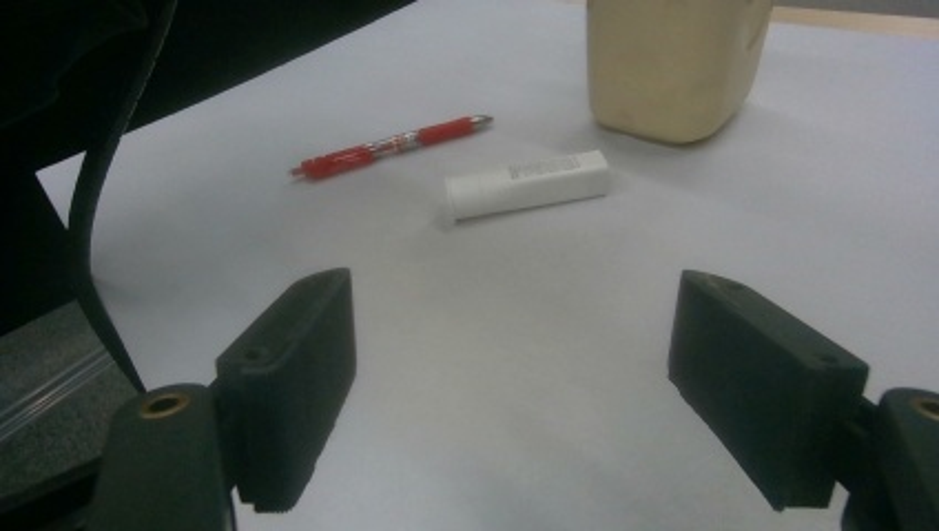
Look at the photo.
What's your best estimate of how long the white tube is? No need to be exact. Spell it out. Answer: eighty-six millimetres
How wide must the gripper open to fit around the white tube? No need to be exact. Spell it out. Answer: twenty-three millimetres
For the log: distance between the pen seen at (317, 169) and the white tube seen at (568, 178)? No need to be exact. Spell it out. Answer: one hundred seventy-six millimetres
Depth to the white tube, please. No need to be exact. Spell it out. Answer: two hundred fifty-nine millimetres
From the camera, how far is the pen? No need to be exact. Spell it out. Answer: three hundred thirty-four millimetres
